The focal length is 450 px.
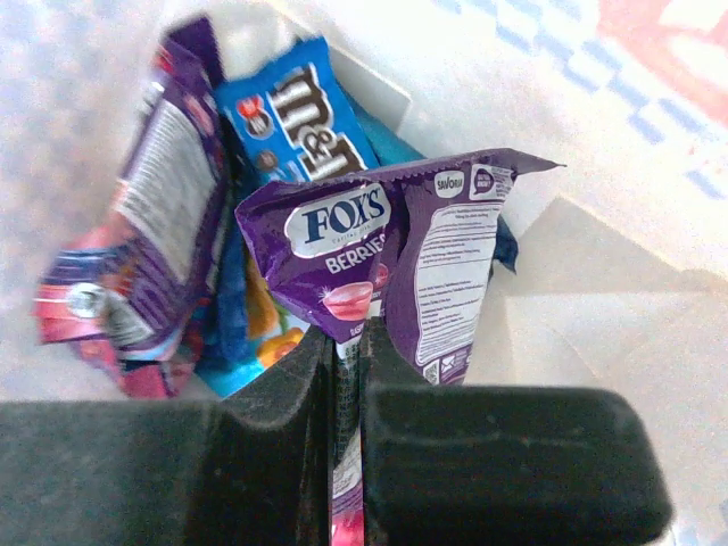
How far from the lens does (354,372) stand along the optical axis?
0.09m

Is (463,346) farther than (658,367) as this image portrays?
No

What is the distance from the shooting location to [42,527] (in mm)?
28

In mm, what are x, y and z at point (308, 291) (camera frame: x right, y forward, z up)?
(-16, 116, -6)

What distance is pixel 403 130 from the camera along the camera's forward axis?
24.7 cm

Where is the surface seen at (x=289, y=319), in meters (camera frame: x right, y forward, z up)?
(-0.045, 0.240, -0.026)

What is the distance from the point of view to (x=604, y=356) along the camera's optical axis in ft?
0.82

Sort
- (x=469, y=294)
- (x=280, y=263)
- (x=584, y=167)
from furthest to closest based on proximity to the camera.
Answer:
(x=584, y=167) → (x=469, y=294) → (x=280, y=263)

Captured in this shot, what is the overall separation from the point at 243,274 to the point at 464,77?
14.4 cm

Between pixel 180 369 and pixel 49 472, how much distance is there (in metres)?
0.20

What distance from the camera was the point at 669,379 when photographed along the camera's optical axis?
219mm

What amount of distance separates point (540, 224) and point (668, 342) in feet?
0.29

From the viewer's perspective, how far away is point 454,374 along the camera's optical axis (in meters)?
0.17

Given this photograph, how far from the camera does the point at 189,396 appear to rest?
23.3 centimetres

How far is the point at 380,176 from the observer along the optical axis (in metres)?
0.12

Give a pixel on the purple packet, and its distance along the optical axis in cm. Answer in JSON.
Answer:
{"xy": [375, 250], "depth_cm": 12.6}

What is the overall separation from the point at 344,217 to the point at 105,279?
0.09 m

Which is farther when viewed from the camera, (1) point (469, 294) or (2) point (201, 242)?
(2) point (201, 242)
